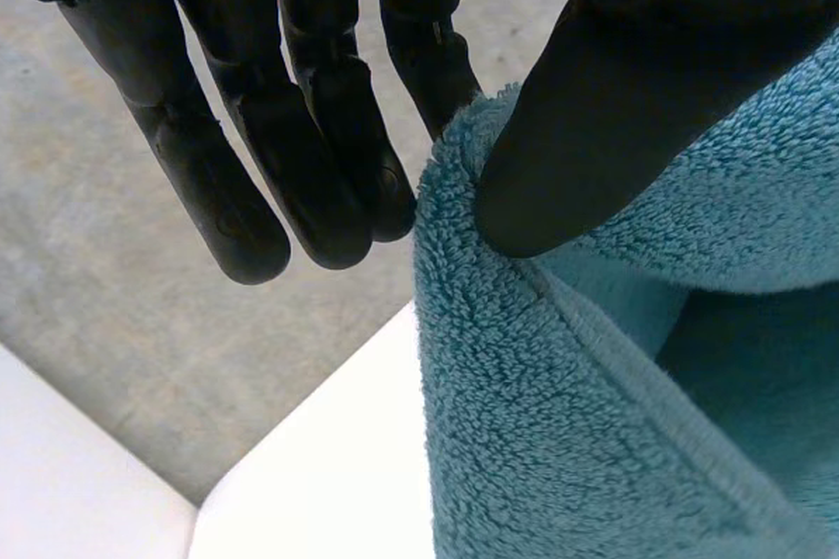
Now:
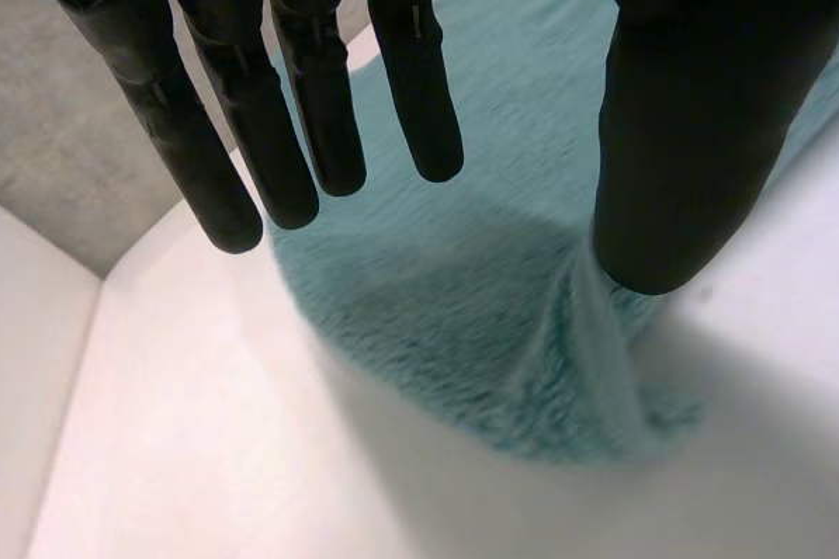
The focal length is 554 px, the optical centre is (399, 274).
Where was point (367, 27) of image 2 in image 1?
hidden
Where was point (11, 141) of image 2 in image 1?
[134, 382]
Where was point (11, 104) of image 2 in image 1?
[138, 352]
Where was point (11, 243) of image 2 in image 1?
[123, 483]
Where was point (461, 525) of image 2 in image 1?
out of view
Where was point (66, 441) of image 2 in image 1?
out of view
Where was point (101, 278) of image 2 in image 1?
[197, 507]
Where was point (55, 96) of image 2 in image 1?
[174, 343]
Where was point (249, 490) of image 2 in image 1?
out of view
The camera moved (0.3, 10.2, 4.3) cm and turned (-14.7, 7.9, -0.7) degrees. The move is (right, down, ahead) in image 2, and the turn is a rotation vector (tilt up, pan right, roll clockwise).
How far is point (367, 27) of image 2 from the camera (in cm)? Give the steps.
Match in image 1: hidden, so can't triangulate
Depth ~ 65.3 cm
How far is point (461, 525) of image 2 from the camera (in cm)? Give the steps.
Match in image 1: out of view, so can't triangulate
Depth ~ 17.0 cm
